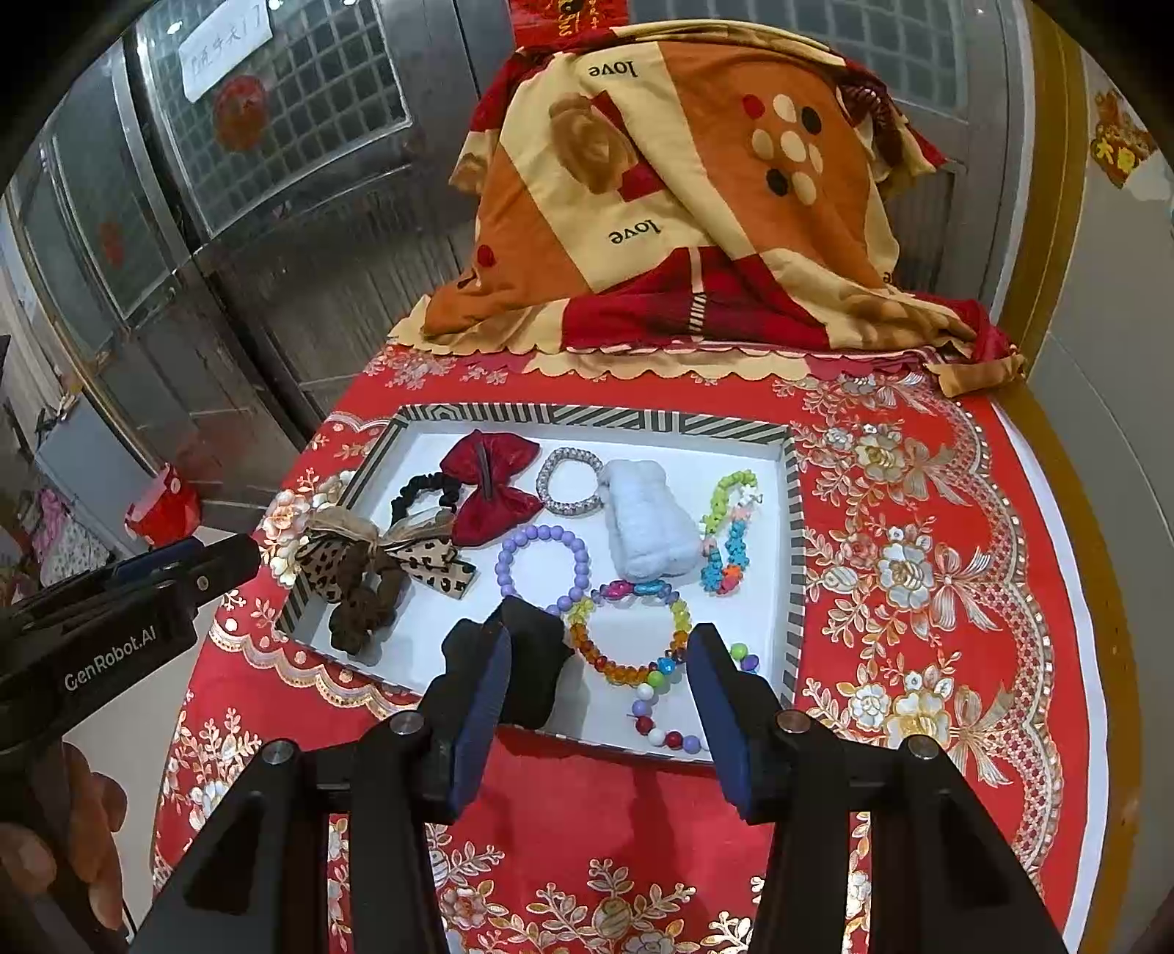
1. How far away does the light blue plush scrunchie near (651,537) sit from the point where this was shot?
roughly 10.2 inches
